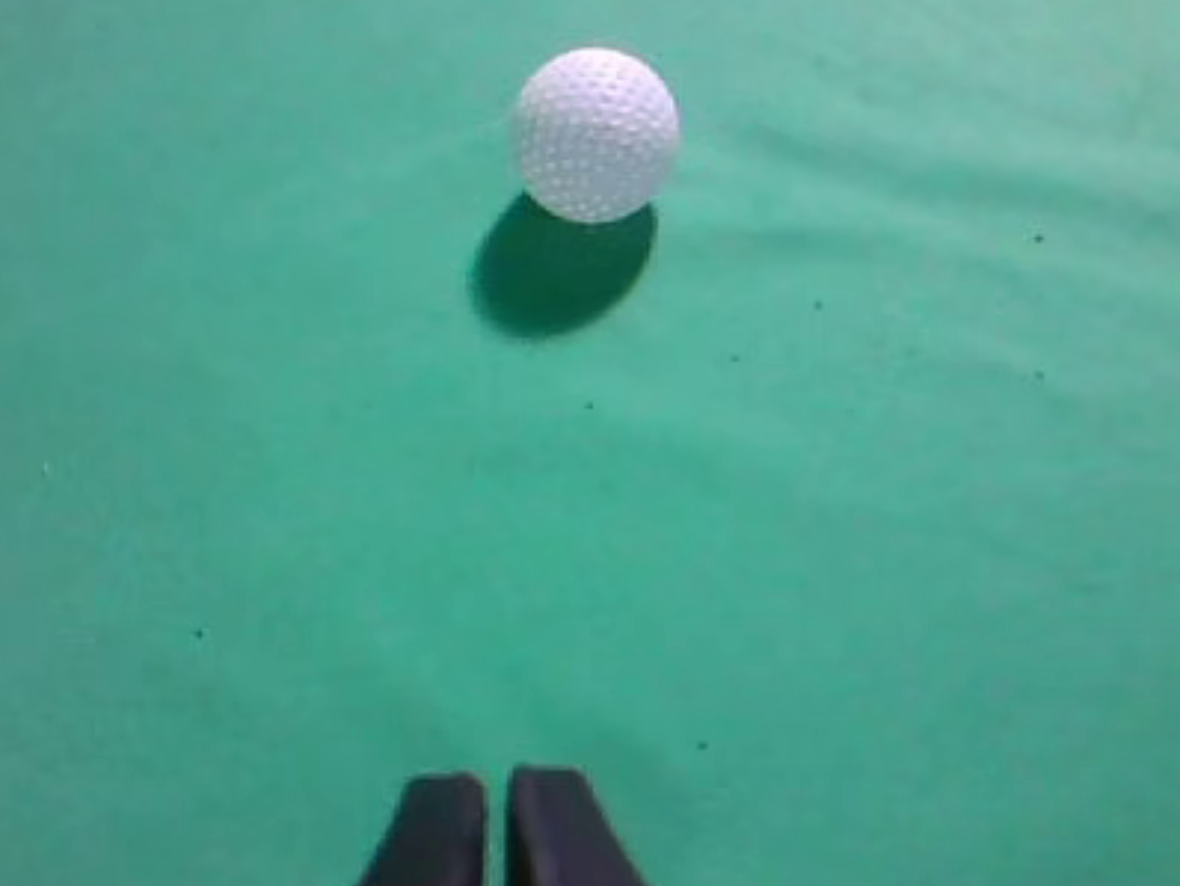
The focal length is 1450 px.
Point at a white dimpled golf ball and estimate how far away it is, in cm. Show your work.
Pixel: (597, 120)
Edges: (582, 48), (611, 221)
Size in the image = sqrt((611 - 582)^2 + (221 - 48)^2) = 175 px
True size ≈ 3.9 cm
Distance from the camera = focal length * true size / size in the image = 1450 * 3.9 / 175 = 32.3 cm
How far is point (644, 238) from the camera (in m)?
0.353
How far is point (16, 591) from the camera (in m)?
0.314
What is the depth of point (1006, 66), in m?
0.373
